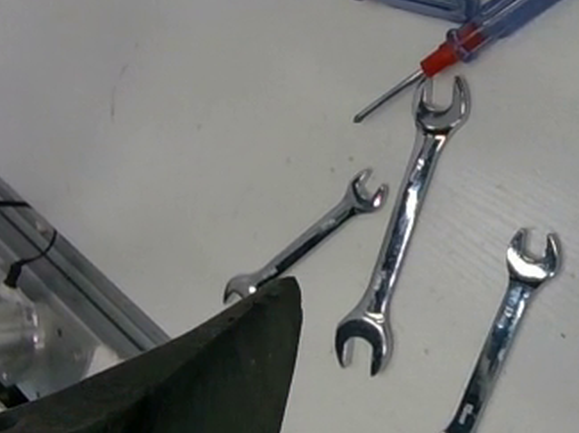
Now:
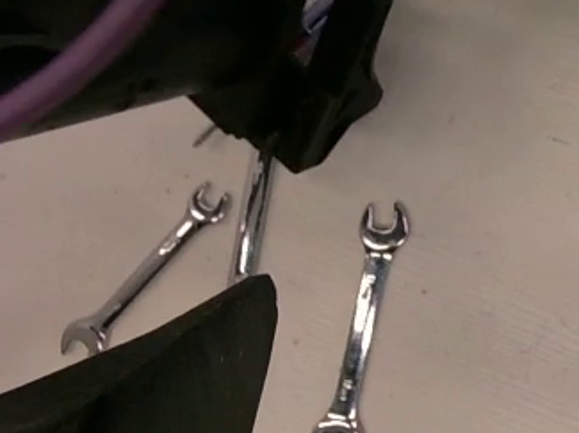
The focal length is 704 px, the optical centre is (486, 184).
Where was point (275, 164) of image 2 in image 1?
[435, 163]
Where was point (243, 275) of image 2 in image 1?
[387, 271]
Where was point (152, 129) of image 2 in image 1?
[328, 105]
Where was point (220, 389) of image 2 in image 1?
on the gripper
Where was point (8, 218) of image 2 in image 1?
[197, 165]
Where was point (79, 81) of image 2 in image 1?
moved
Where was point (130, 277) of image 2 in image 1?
[289, 246]
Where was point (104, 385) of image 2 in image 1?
on the gripper
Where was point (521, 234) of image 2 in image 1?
out of view
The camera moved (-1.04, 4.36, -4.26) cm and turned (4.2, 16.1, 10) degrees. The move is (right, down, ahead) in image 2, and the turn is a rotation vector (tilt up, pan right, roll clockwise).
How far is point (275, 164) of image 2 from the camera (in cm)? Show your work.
Match in image 1: (435, 163)
Lens distortion: small
Without the rotation = (435, 163) rotated by (-4.2, -16.1, -10) degrees = (229, 243)
Disparity in y = 243 − 164 = 79 px
Pixels from centre = 243 − 184 = 59 px
Depth = (focal length × move down − pixels from centre × move ahead) / disparity = (704 × 4.36 − 59 × (-4.26)) / 79 = (3069.44 − (-251.34)) / 79 = 3320.78 / 79 = 42.0 cm
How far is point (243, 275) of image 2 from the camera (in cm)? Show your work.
Match in image 1: (387, 271)
Lens distortion: small
Without the rotation = (387, 271) rotated by (-4.2, -16.1, -10) degrees = (193, 369)
Disparity in y = 369 − 275 = 94 px
Pixels from centre = 369 − 184 = 185 px
Depth = (focal length × move down − pixels from centre × move ahead) / disparity = (704 × 4.36 − 185 × (-4.26)) / 94 = (3069.44 − (-788.1)) / 94 = 3857.54 / 94 = 41.0 cm
